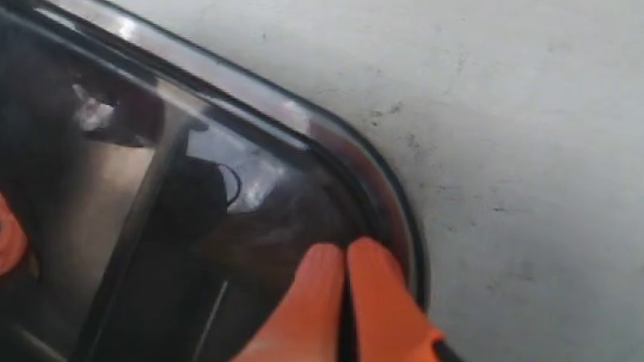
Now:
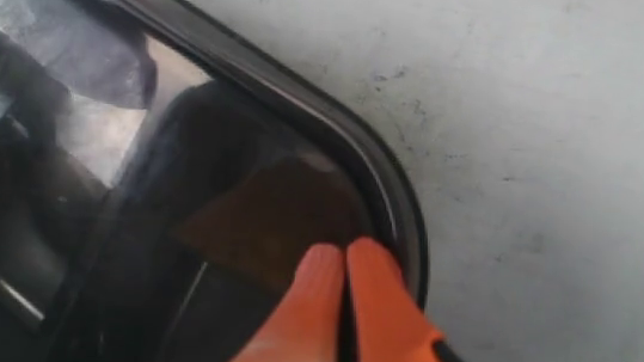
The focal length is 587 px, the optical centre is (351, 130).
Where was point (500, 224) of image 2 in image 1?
[491, 252]
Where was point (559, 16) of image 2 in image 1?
[544, 55]
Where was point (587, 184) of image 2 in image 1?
[572, 214]
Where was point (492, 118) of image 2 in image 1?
[483, 152]
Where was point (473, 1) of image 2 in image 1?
[463, 41]
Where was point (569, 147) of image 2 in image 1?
[555, 179]
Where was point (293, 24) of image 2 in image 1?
[293, 62]
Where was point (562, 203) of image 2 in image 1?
[549, 233]
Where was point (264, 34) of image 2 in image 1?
[266, 71]
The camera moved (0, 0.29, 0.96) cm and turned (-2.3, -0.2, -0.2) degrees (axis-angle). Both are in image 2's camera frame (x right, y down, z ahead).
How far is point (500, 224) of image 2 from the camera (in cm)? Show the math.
Same point in image 1: (491, 252)
Lens distortion: small
With the camera's turn undone = (491, 252) rotated by (2.3, 0.2, 0.2) degrees = (492, 228)
Disparity in x = 492 - 500 = -8 px, too small to triangulate
Estimated depth: about 17.3 cm
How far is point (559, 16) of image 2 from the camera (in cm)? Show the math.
Same point in image 1: (544, 55)
Lens distortion: small
With the camera's turn undone = (544, 55) rotated by (2.3, 0.2, 0.2) degrees = (548, 31)
Disparity in y = 31 - 16 = 15 px
Pixels from centre = 31 - 130 = -99 px
Depth = (focal length * move down - pixels from centre * move ahead) / disparity = (587 * 0.29 - (-99) * 0.96) / 15 = (170.23 - (-95.04)) / 15 = 265.27 / 15 = 17.7 cm
